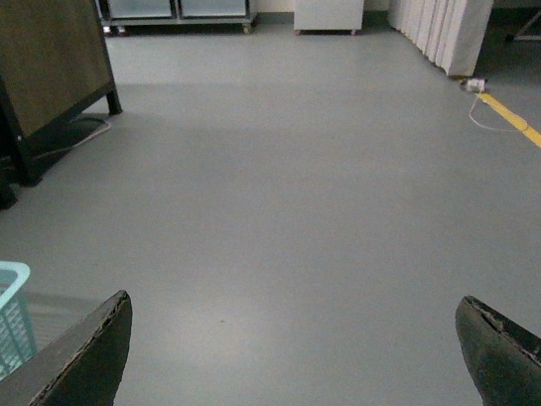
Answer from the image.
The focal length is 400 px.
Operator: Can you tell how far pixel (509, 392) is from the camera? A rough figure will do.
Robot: 81 mm
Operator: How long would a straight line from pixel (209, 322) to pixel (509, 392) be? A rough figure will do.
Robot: 738 mm
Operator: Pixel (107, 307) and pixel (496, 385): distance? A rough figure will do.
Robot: 87 mm
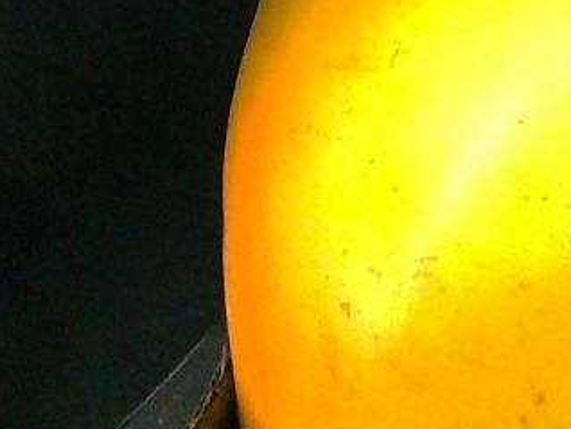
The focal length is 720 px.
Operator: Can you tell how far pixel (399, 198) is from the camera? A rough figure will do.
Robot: 60 mm
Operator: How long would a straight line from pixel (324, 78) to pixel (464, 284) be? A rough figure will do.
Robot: 22 mm
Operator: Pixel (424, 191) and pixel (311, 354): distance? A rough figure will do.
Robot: 19 mm
